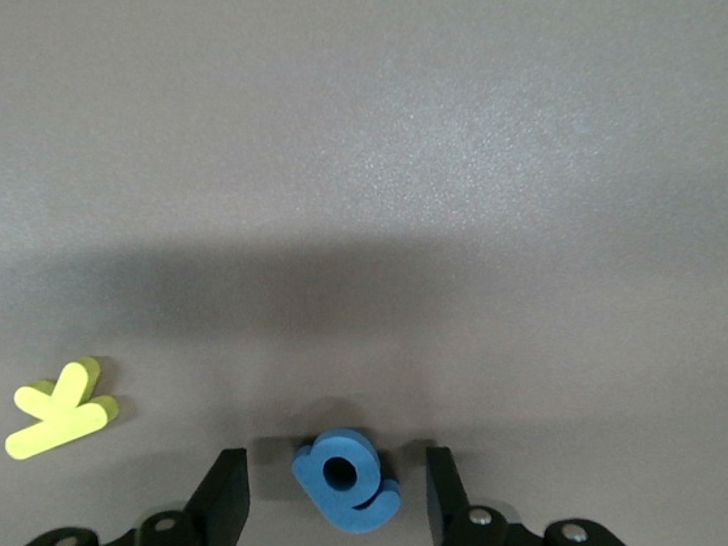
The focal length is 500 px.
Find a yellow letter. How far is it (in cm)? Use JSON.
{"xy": [63, 419], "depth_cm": 14.9}
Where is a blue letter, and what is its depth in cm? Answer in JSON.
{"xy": [343, 480], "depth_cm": 15.9}
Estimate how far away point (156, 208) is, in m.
0.148
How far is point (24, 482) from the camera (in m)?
0.159
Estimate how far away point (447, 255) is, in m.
0.149
